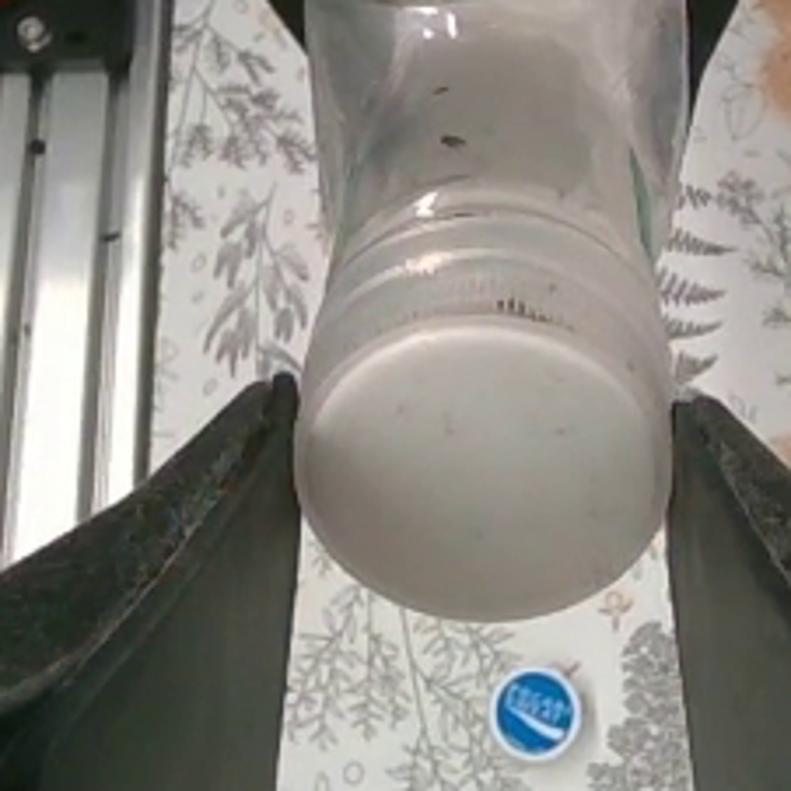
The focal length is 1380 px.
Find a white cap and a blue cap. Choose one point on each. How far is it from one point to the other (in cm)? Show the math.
White cap: pixel (484, 376), depth ≈ 13.2 cm
Blue cap: pixel (533, 708), depth ≈ 43.0 cm
Gap across the image ≈ 13.3 cm
Depth gap = 43.0 − 13.2 = 29.8 cm
Total distance = √(gap across the image² + depth gap²) = √(13.3² + 29.8²) = 32.6 cm
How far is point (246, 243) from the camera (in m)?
0.508
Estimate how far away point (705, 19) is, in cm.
23.2
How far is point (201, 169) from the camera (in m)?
0.520
